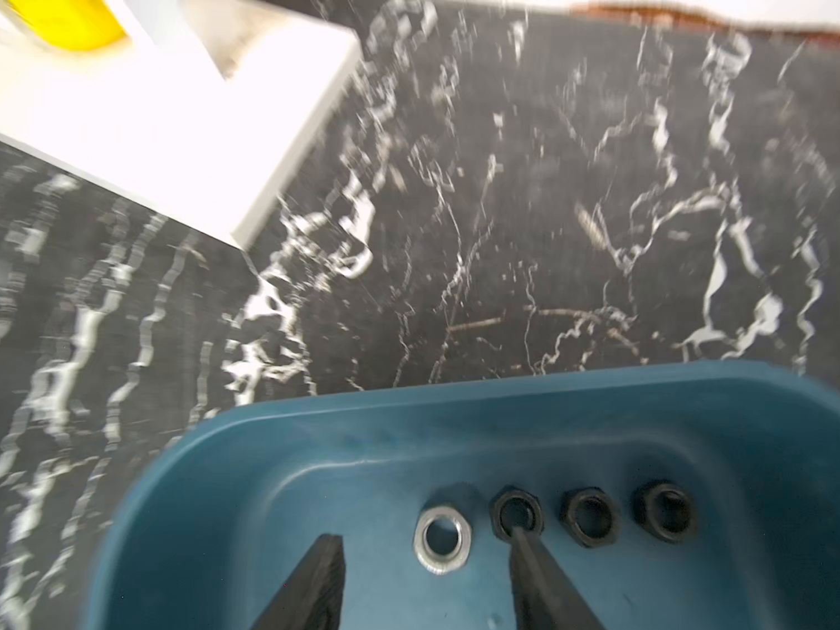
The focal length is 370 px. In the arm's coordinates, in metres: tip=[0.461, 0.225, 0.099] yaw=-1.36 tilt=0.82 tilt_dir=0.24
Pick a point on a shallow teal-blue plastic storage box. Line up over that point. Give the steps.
Shallow teal-blue plastic storage box: at (545, 387)
Going straight down, the gripper lands at: (436, 526)
Gap right in the image: about 0.037 m
Gap up in the image: about 0.042 m
Image right, in the arm's axes = (cos(yaw), sin(yaw)) = (cos(-1.36), sin(-1.36)) = (0.209, -0.978)
Image up, in the arm's axes = (-sin(yaw), cos(yaw)) = (0.978, 0.209)
Move = gap right * image right + gap up * image up = 0.037 * (0.209, -0.978) + 0.042 * (0.978, 0.209) = (0.049, -0.027) m
Goal = tip + move = (0.461, 0.225) + (0.049, -0.027) = (0.510, 0.198) m
Length of the move = sqrt(0.049^2 + (-0.027)^2) = 0.056 m
Lined up before moving (within 0.02 m)? 0.056 >= 0.02, so no
